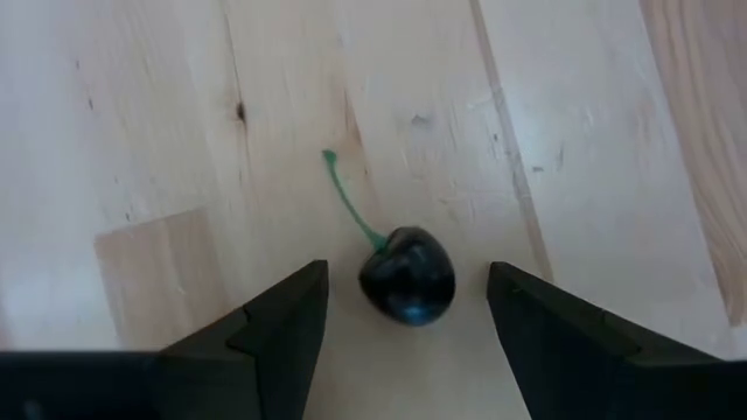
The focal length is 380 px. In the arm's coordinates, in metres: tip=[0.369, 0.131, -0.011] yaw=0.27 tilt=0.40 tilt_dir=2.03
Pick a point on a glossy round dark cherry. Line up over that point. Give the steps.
Glossy round dark cherry: at (406, 278)
Going straight down, the gripper lands at: (410, 276)
Offset right in the picture: about -0.002 m
Offset up in the picture: about 0.001 m
Picture right, in the arm's axes = (cos(yaw), sin(yaw)) = (cos(0.27), sin(0.27)) = (0.964, 0.267)
Picture up, in the arm's axes = (-sin(yaw), cos(yaw)) = (-0.267, 0.964)
Move = offset right * picture right + offset up * picture up = -0.002 * (0.964, 0.267) + 0.001 * (-0.267, 0.964) = (-0.002, 0.000) m
New position = tip + move = (0.369, 0.131) + (-0.002, 0.000) = (0.367, 0.131) m
Distance to move = sqrt((-0.002)^2 + 0.000^2) = 0.002 m
Lined up already (within 0.02 m)? 0.002 < 0.02, so yes
